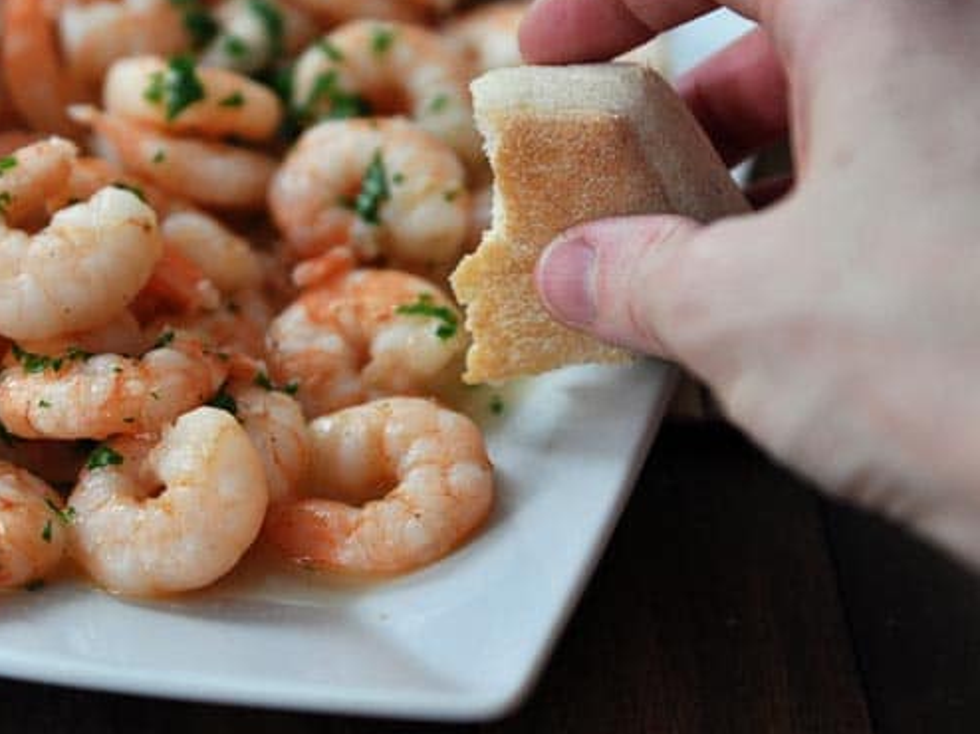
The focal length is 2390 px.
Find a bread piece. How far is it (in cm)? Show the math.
Location: (566, 187)
Opposite edges: (467, 377), (641, 68)
Apparent size = sqrt((641 - 467)**2 + (377 - 68)**2) = 355 px
Real size ~ 6.2 cm
Distance = focal length * real size / apparent size = 2390 * 6.2 / 355 = 41.7 cm
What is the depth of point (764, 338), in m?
0.34
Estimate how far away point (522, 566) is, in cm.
39.2
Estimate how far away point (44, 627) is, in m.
0.39
